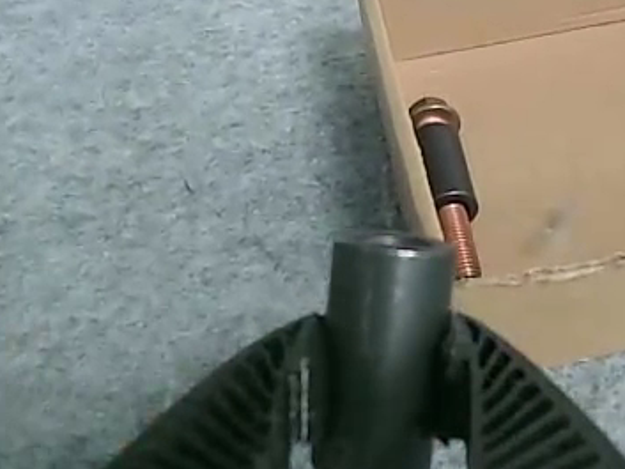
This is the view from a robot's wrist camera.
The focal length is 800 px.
Please tell me the depth of point [547, 30] as seen from the camera.

about 31.4cm

Compute the depth of the dark sleeve seen at [376, 282] in camera coordinates.

about 10.9cm

Figure out whether point [546, 462] or point [222, 278] is nearer the camera.

point [546, 462]

Does point [349, 140] or point [308, 363] sit farther from the camera?

point [349, 140]

how far between point [546, 462] and the dark sleeve seen at [376, 282]

about 3.2cm

From the camera, how far is point [287, 89]?

about 32.1cm

Distance of point [153, 75] from the lens?

about 34.1cm

